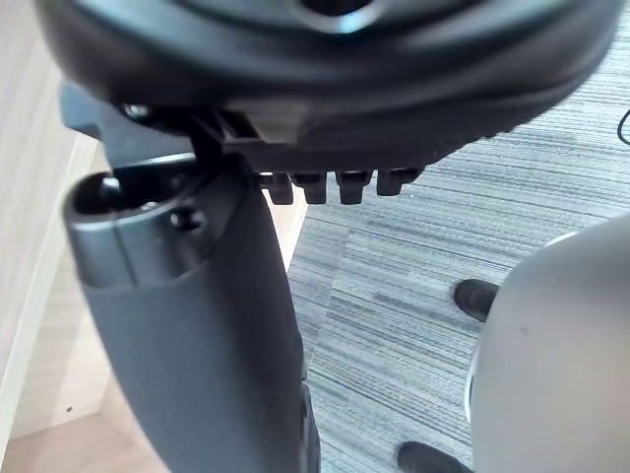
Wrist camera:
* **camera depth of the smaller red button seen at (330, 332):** can't see any smaller red button
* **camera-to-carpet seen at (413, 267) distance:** 589 mm
